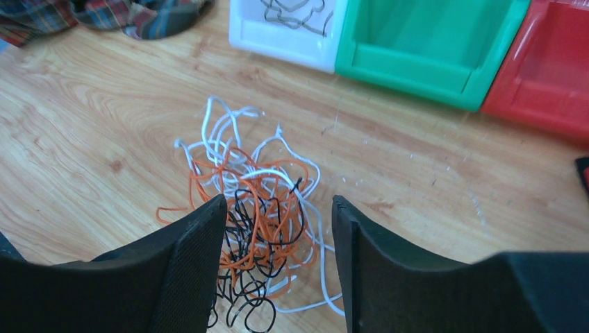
Q1. In which horizontal direction must the red tray seen at column 538, row 93 be translated to be centred in the frame? Answer in JSON.
A1. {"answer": "left"}

Q2. In the frame, are the gripper jaws left or right of the green bin seen at column 424, row 48? Answer in JSON.
A2. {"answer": "left"}

